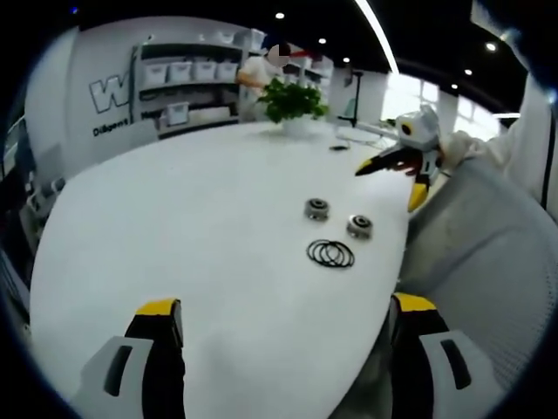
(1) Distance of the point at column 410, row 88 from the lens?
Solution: Its depth is about 312.3 centimeters.
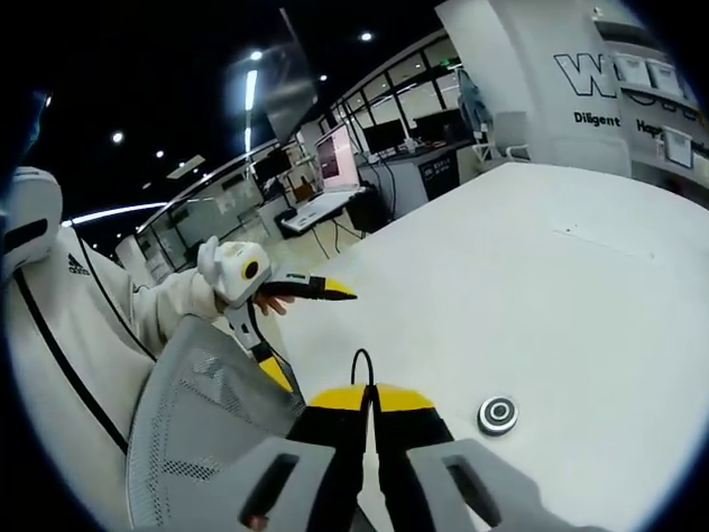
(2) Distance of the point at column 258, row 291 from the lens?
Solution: Its depth is about 32.2 centimeters.
